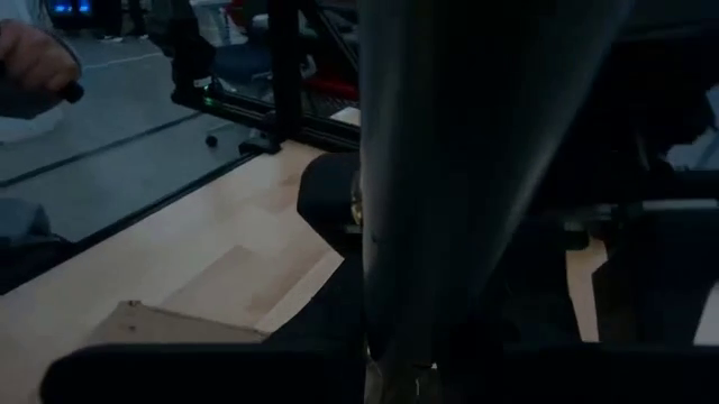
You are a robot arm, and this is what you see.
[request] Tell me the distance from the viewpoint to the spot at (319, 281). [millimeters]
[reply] 346 millimeters.
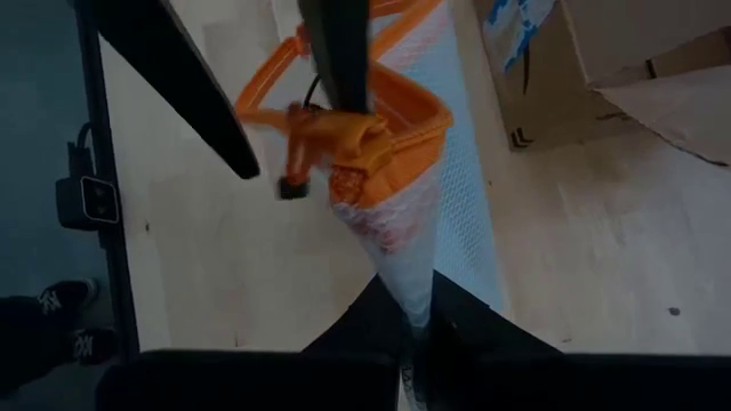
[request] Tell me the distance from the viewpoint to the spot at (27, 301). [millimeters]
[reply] 992 millimeters.
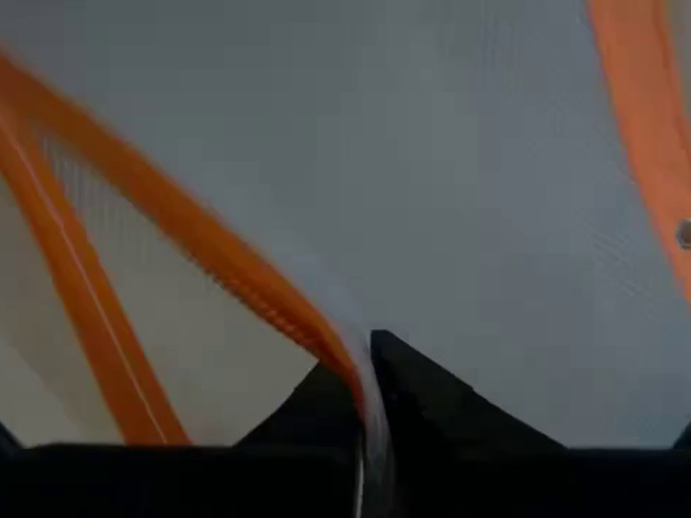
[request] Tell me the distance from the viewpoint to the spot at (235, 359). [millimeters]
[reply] 202 millimeters.
